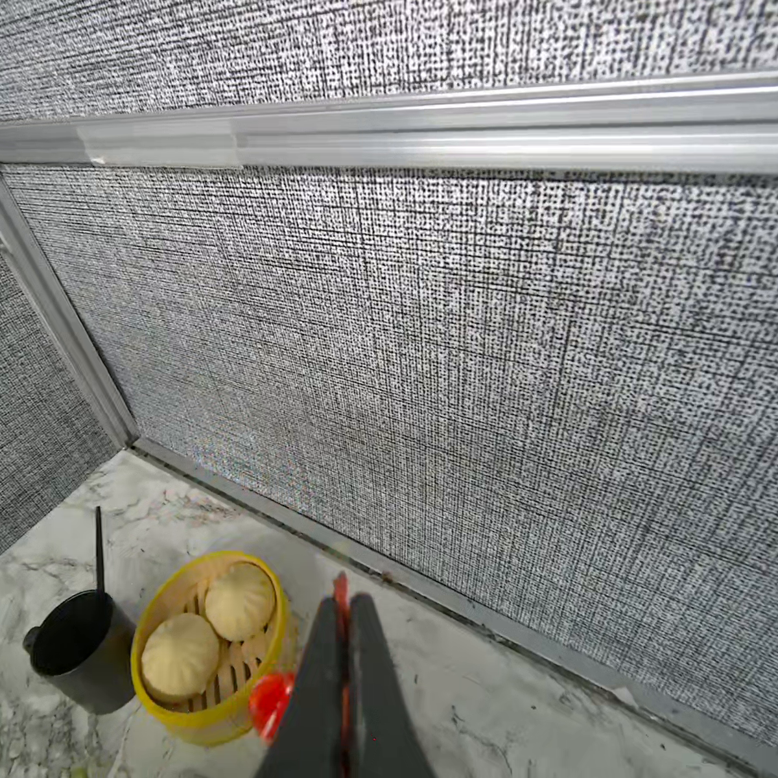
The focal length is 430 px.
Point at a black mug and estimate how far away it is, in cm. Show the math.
Pixel: (100, 630)
Endpoints: (52, 610), (129, 699)
Size in pixels = sqrt((129 - 52)^2 + (699 - 610)^2) = 118 px
True size ≈ 12.2 cm
Depth = focal length * true size / size in pixels = 430 * 12.2 / 118 = 44.5 cm
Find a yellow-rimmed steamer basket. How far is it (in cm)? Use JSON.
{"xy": [208, 719], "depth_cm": 40.0}
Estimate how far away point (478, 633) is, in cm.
48.2
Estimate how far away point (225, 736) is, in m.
0.423
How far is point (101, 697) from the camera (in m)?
0.453
